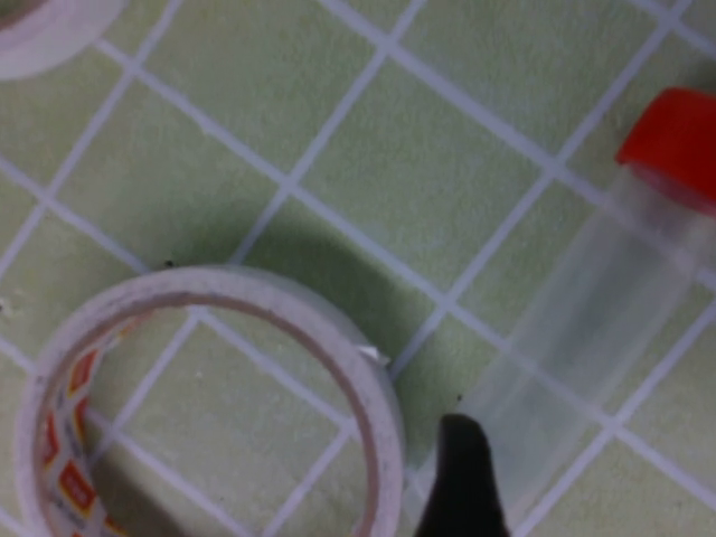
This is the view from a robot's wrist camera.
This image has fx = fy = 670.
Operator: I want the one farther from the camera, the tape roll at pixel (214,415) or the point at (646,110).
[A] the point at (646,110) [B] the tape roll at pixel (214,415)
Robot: B
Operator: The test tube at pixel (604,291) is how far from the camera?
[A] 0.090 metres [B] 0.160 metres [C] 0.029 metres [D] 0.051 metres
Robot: B
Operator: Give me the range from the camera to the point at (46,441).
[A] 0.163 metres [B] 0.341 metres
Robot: A
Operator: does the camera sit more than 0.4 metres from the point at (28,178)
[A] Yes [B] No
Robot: B
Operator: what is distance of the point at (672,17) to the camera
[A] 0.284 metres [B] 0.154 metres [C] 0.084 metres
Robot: B
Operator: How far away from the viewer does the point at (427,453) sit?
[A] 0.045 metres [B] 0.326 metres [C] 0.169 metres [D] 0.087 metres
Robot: C
